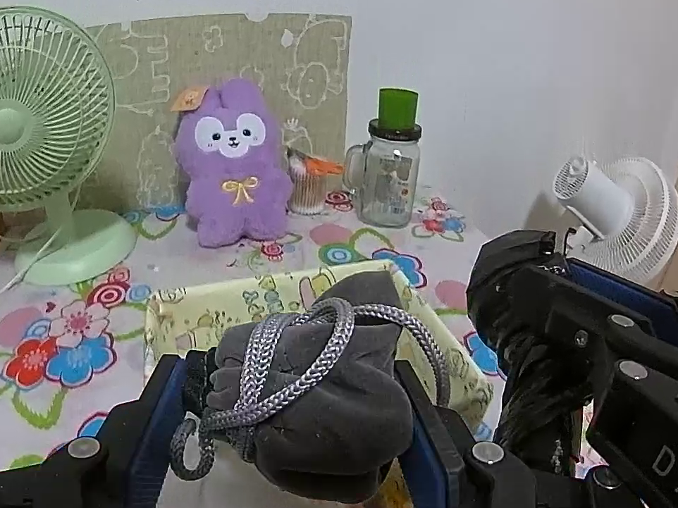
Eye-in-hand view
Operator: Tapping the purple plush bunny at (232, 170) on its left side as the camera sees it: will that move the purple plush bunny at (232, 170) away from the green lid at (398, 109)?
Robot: no
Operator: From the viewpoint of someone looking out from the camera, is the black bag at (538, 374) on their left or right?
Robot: right
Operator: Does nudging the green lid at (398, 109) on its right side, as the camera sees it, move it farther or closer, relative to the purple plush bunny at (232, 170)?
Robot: closer
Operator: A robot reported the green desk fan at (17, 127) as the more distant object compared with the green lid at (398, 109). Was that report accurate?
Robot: no
